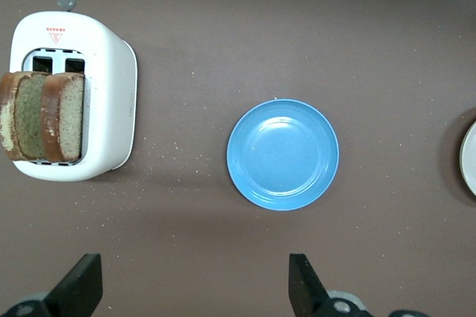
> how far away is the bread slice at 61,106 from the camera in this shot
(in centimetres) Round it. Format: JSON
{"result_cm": 34}
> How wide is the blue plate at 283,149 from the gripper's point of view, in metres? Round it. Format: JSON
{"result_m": 0.20}
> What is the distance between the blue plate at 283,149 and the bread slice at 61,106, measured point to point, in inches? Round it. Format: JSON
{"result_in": 15}
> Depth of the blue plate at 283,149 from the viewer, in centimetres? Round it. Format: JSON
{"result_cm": 58}
